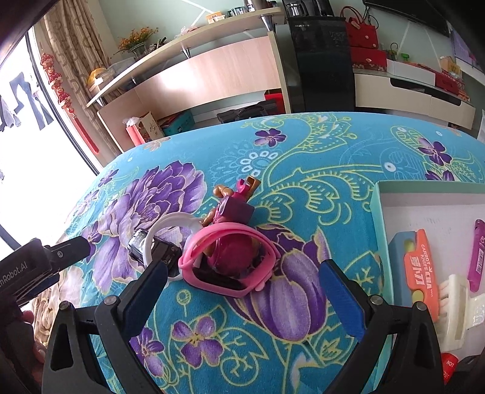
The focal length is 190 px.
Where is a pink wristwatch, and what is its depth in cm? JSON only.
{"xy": [204, 278], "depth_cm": 10.8}
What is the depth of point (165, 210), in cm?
21.1
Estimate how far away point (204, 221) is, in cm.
15.9
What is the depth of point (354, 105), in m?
0.86
